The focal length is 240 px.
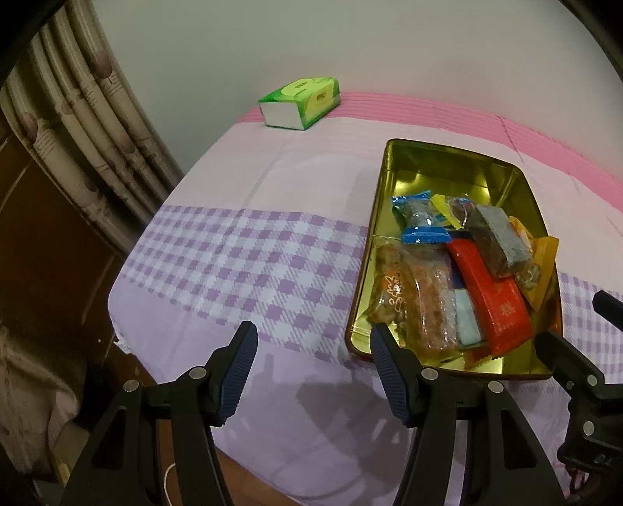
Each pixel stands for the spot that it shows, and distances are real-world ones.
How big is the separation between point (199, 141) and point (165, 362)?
0.776m

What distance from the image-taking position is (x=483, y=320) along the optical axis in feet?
0.475

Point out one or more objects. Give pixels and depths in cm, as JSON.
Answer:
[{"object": "red packet", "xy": [490, 299], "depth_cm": 14.7}, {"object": "lilac checked cloth", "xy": [241, 257], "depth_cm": 24.3}, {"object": "blue-ended packet", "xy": [418, 218], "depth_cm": 18.1}, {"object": "dark grey bar", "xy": [498, 241], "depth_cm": 14.5}, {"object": "green tissue box", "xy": [300, 101], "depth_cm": 32.0}, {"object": "gold metal tin", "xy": [428, 163], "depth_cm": 24.5}]

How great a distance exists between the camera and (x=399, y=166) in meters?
0.263

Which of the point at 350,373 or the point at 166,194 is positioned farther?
the point at 166,194

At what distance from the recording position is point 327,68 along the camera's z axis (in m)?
0.399

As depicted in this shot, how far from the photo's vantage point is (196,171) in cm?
36.5

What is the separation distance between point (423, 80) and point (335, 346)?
521mm

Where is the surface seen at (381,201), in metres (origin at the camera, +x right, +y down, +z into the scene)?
(0.071, -0.064, 0.234)

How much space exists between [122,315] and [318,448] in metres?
0.283

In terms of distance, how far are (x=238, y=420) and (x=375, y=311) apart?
0.468ft

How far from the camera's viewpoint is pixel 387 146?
0.228 meters

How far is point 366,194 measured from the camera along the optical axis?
25.9 cm

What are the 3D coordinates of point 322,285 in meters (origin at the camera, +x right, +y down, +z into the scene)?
(0.009, 0.019, 0.209)

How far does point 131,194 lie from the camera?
679mm

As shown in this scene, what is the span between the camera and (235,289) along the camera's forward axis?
22.4 centimetres

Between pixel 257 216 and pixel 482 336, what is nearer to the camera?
pixel 482 336

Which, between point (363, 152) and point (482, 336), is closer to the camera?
point (482, 336)
